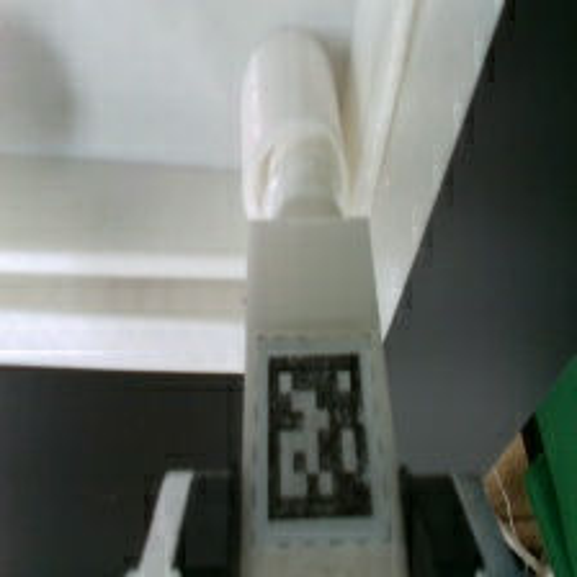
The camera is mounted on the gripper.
> Camera distance of pixel x=160, y=346?
The z-distance from the camera to pixel x=160, y=346 is 0.156 m.
> how far away is pixel x=197, y=194 from the camera in this shot
The image puts pixel x=197, y=194 at a depth of 0.158 m.
> From this vantage point, how far off is pixel x=204, y=441?
Looking through the camera, pixel x=204, y=441 is about 0.256 m away.
> How far is it from pixel x=204, y=441 over to pixel x=197, y=194?
The distance separating pixel x=204, y=441 and pixel x=197, y=194 is roughly 0.125 m.
> Does the gap between the lens and pixel x=50, y=63 exceed 0.2 m? True or false?
False.
> Can you tell how far pixel x=83, y=60 is from the camera?
The range from the camera to pixel x=83, y=60 is 0.129 m.
